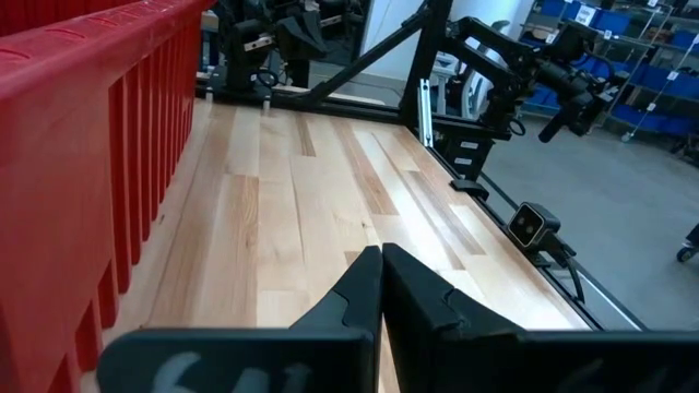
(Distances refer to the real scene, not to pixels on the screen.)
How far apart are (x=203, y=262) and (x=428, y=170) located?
16.38 inches

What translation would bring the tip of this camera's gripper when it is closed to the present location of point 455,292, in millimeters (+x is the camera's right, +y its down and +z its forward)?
(11, 0, -37)

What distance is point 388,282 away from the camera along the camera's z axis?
0.087 meters

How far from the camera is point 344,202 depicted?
1.526 ft

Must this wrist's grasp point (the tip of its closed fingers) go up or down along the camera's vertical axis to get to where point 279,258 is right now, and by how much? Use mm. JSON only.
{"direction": "down", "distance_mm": 38}

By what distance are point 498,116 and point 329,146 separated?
495 mm

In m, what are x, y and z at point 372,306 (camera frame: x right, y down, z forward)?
(0.004, 0.020, 0.067)

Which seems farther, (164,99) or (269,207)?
(269,207)

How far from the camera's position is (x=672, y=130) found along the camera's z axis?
16.872ft

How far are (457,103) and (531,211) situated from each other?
2361 mm

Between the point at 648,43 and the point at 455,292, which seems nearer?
the point at 455,292

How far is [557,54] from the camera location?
0.684 m

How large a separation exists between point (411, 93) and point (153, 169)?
61.4 cm

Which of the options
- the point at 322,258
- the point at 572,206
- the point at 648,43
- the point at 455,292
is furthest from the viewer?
the point at 648,43

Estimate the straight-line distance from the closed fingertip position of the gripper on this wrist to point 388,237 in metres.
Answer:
0.312

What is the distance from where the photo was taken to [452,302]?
0.067 meters

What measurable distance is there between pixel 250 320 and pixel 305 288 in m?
0.058

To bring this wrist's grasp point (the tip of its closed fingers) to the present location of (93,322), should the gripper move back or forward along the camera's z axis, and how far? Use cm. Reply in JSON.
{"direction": "forward", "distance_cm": 7.5}

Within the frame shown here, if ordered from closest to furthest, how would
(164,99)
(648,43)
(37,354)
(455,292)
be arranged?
(455,292) < (37,354) < (164,99) < (648,43)

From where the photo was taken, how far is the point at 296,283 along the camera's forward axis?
0.324 meters

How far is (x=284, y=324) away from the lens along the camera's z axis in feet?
0.923

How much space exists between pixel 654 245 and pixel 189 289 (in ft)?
11.661

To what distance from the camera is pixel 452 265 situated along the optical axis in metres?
0.397

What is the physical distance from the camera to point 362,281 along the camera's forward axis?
78mm

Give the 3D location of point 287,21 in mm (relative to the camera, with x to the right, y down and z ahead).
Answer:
(-94, -262, 515)

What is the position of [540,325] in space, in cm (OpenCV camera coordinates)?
(18.5, 12.4, 34.5)

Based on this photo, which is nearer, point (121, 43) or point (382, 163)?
point (121, 43)
